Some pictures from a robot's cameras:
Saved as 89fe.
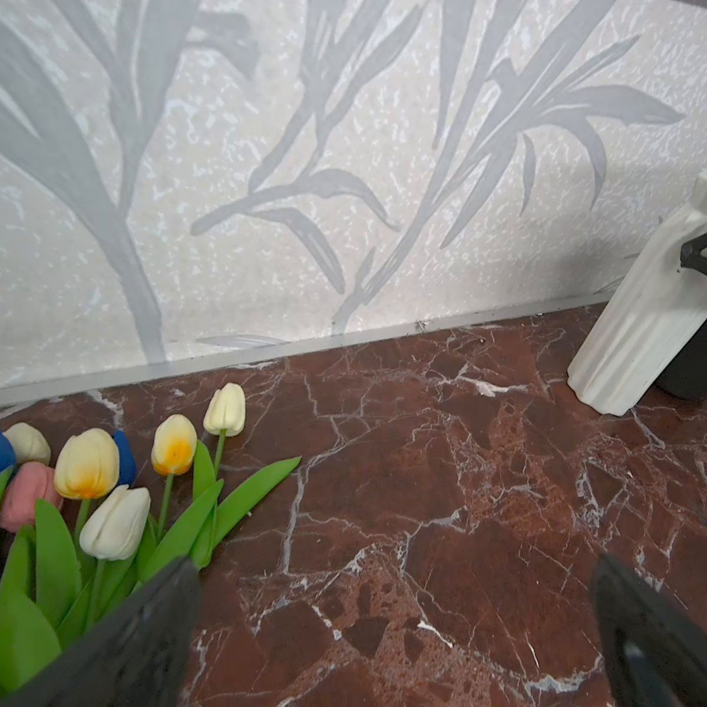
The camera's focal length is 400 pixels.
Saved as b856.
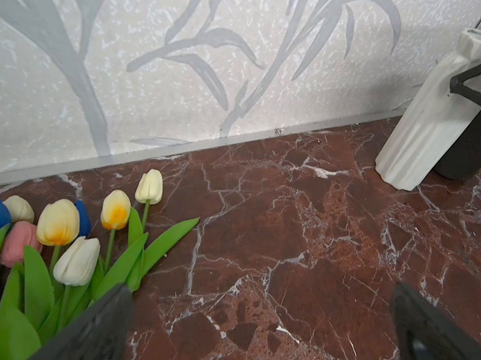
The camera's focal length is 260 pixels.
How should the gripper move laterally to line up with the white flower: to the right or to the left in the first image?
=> left
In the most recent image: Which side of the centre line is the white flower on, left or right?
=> left
